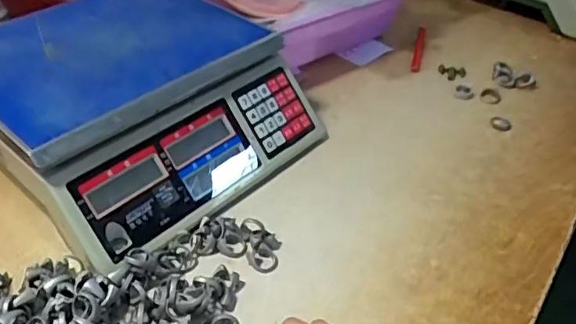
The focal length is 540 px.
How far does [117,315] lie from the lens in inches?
15.97

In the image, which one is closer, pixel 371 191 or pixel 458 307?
pixel 458 307

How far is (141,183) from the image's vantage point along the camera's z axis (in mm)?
458

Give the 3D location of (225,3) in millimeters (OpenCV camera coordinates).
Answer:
(-84, -212, 710)

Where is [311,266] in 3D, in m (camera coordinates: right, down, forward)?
(0.020, 0.089, 0.460)

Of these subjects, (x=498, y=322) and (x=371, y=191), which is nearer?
(x=498, y=322)

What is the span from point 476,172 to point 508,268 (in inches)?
4.98

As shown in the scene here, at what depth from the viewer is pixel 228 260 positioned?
0.457 metres

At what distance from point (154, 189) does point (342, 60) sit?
40.2 cm

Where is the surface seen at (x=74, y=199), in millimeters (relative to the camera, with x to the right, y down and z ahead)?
(-170, 30, 419)

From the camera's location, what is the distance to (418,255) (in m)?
0.473

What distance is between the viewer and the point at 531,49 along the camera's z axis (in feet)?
2.459

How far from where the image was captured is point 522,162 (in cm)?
58.5

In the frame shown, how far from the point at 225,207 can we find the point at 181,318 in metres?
0.123

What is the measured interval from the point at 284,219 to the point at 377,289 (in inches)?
4.11

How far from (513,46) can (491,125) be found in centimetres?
19.3

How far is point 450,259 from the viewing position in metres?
0.474

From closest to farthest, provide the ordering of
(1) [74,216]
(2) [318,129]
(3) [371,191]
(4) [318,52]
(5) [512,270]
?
(1) [74,216]
(5) [512,270]
(3) [371,191]
(2) [318,129]
(4) [318,52]

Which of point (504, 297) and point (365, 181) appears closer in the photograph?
point (504, 297)

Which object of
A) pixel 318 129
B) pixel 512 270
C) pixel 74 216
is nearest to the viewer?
pixel 74 216

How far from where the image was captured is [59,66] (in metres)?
0.496

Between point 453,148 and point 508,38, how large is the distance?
279 mm

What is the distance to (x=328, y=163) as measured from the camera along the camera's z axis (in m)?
0.565
